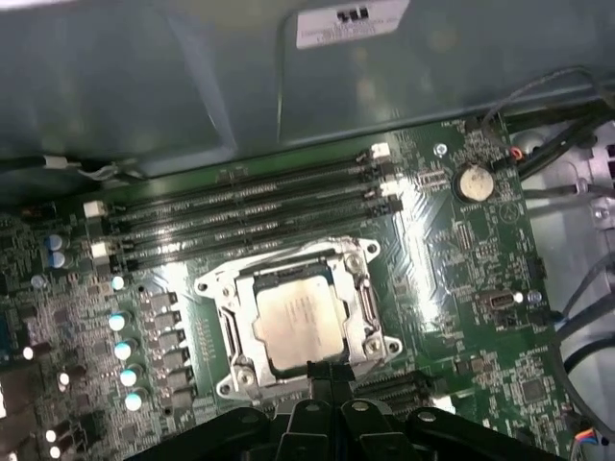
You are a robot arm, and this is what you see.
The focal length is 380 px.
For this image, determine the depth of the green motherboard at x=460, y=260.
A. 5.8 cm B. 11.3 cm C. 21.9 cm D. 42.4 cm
C
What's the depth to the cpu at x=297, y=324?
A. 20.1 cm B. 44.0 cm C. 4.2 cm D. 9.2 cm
A
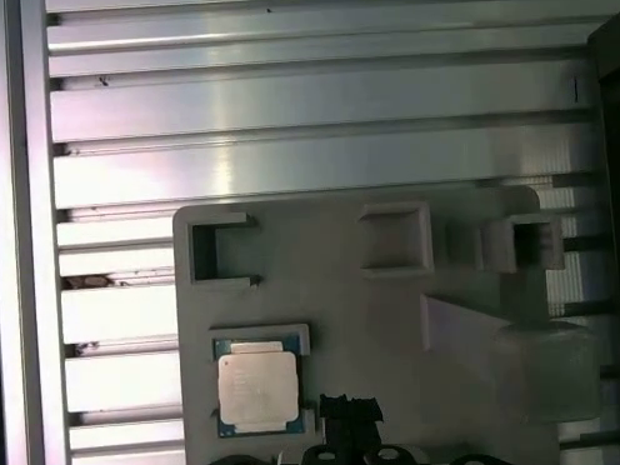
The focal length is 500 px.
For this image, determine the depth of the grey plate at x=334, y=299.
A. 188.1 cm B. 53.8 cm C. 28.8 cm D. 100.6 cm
C
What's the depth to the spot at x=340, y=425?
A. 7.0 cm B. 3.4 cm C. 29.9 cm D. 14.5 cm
D
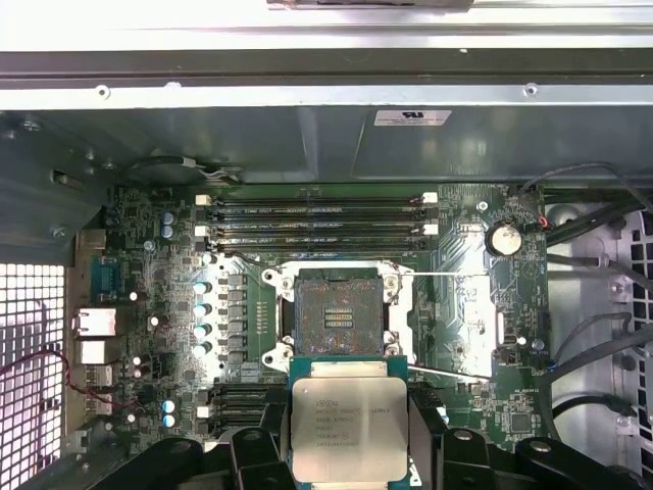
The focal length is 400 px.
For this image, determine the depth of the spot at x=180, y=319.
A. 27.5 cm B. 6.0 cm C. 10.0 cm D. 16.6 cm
A
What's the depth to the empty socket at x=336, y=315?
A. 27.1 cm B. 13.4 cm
A
